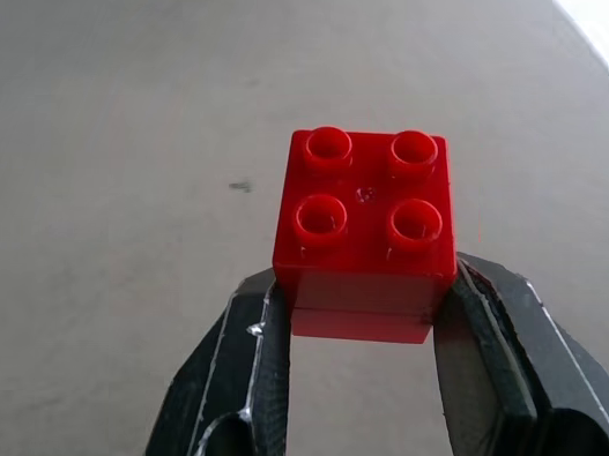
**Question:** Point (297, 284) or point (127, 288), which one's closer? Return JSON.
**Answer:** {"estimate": "point (297, 284)"}

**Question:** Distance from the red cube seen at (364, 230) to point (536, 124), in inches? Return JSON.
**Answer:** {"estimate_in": 5.1}

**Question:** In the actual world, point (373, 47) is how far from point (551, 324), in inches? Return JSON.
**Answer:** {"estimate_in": 6.3}

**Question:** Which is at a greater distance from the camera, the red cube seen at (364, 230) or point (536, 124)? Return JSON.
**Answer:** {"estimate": "point (536, 124)"}

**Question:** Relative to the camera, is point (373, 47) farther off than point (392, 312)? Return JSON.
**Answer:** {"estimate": true}

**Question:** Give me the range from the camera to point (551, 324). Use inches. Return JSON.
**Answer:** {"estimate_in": 2.5}

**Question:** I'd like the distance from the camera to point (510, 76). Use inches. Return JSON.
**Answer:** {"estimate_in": 7.3}

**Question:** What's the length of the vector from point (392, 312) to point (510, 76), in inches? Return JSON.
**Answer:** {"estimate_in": 5.7}

